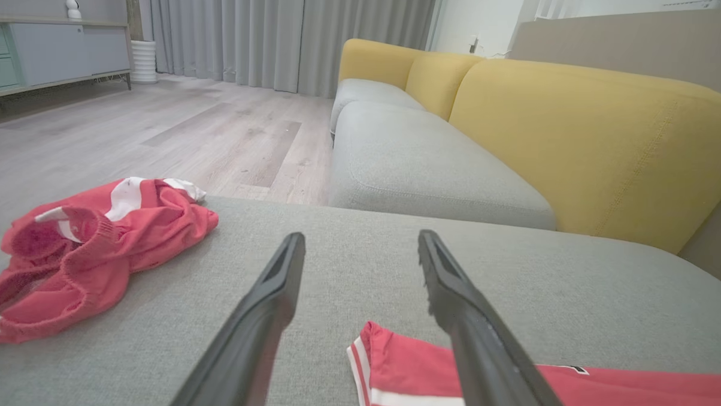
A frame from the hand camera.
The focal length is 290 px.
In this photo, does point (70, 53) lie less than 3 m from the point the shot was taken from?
Yes
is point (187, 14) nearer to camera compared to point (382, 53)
No
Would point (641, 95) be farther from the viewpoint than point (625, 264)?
Yes
